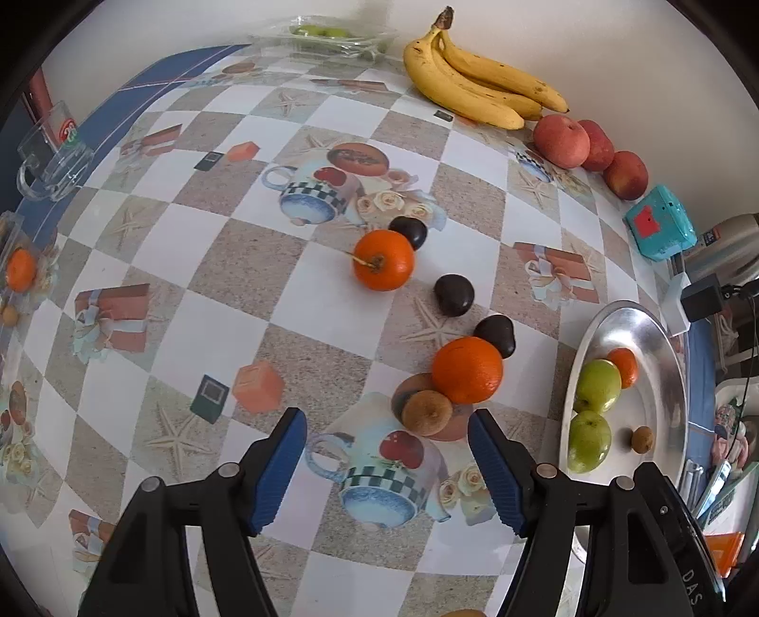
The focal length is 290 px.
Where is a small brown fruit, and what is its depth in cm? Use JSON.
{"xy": [428, 410], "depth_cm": 15.0}
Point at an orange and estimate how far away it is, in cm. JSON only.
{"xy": [467, 369], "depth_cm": 14.6}
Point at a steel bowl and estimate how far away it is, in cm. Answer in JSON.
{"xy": [631, 332], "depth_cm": 20.8}
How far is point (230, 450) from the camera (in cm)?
14.2
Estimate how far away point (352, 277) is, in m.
0.184
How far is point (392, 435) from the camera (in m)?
0.162
